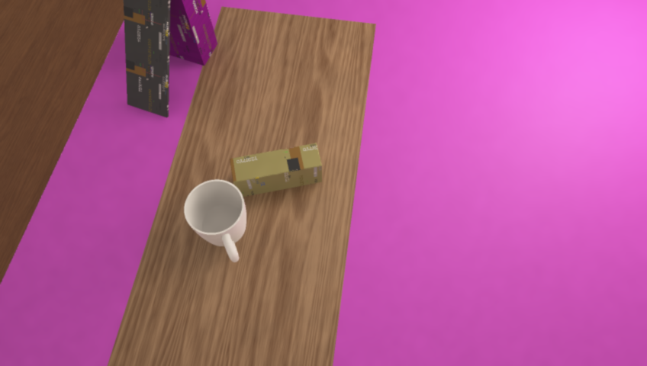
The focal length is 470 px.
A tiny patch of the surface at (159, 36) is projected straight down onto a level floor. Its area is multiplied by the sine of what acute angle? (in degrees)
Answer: roughly 33°
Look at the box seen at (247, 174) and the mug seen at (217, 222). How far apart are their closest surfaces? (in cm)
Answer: roughly 0.8 cm
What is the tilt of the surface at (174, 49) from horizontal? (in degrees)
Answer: roughly 90°
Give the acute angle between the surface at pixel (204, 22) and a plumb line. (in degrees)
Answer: roughly 0°
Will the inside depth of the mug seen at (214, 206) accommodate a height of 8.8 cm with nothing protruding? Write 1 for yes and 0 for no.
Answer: 0
